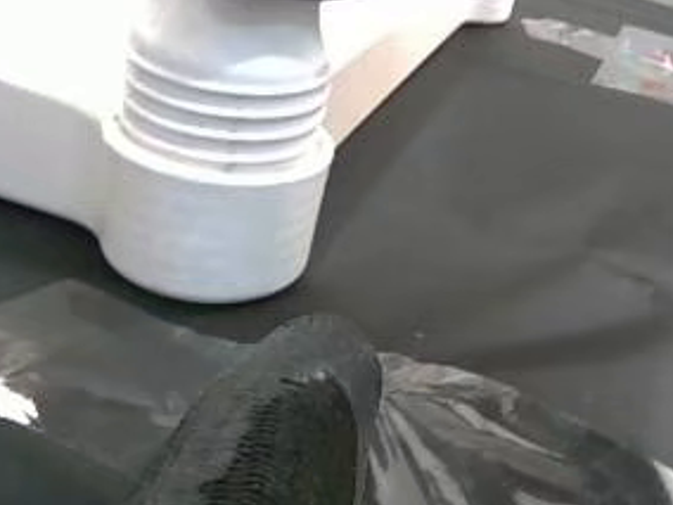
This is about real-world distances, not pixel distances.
I'm wondering how far the spot at pixel (x=231, y=309) is from the spot at pixel (x=1, y=261).
Answer:
about 61 mm
How far away from the viewer does the spot at pixel (x=1, y=261) sit?
Answer:
about 277 mm
I need to know if the spot at pixel (x=624, y=36) is closer than 300 mm to the camera. Return a boolean.
Answer:
false
